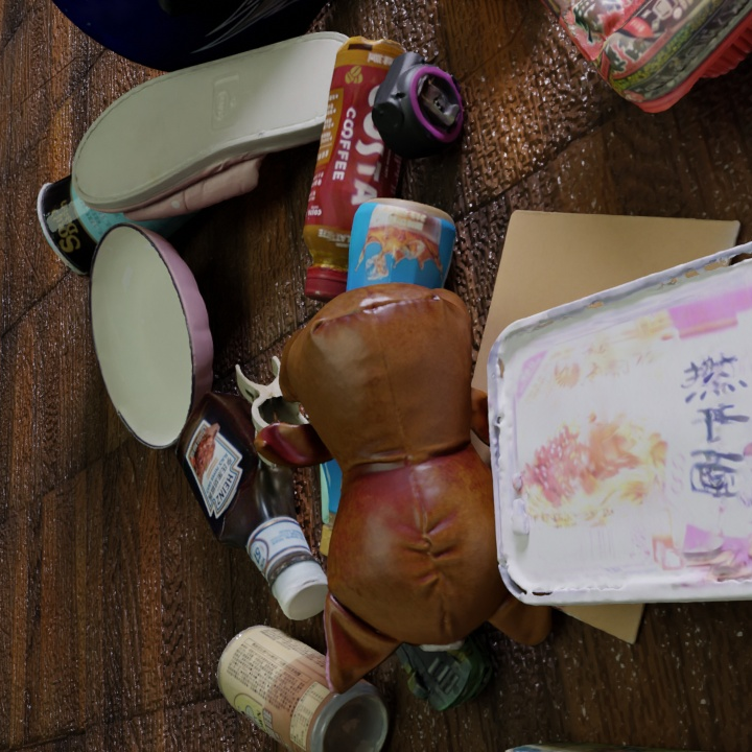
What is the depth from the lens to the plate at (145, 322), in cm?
81.3
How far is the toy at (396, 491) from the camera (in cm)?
50.5
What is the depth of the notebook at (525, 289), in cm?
51.0
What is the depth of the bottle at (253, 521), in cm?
68.9
